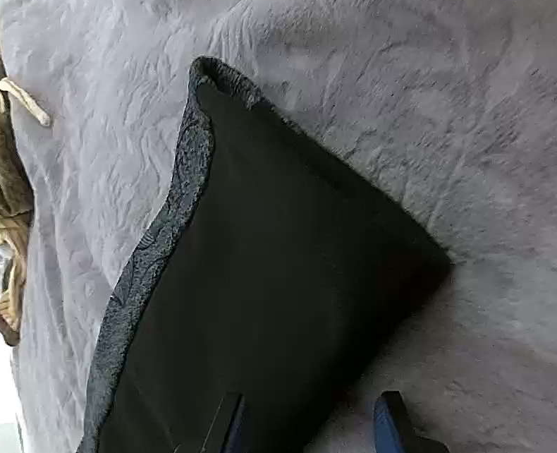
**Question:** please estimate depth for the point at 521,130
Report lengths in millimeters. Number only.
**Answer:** 91

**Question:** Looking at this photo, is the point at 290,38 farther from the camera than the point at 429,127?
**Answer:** yes

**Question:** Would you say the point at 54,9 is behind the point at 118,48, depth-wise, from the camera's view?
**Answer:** yes

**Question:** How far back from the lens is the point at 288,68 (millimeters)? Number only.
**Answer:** 171

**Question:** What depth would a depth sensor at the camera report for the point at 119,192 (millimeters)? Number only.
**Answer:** 311

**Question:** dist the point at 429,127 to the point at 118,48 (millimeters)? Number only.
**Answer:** 342

